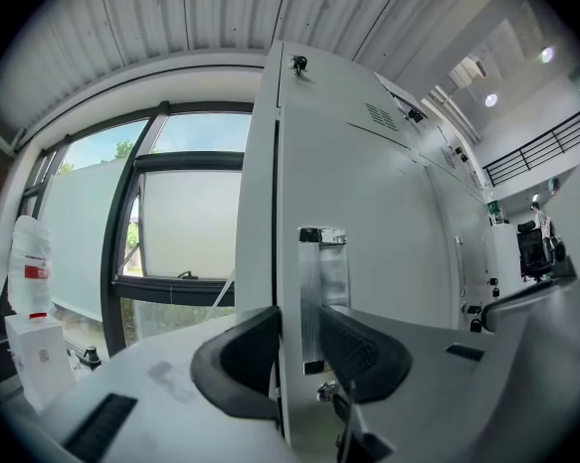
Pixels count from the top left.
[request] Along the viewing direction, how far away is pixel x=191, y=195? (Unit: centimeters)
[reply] 90.1 cm
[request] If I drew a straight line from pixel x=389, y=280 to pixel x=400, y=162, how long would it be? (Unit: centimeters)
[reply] 18.9 cm
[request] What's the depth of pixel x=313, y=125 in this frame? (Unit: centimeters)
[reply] 15.2 cm
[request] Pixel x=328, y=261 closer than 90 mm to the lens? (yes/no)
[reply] no
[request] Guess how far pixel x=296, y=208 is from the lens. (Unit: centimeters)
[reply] 12.6 cm
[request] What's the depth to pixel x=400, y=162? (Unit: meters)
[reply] 0.195 m
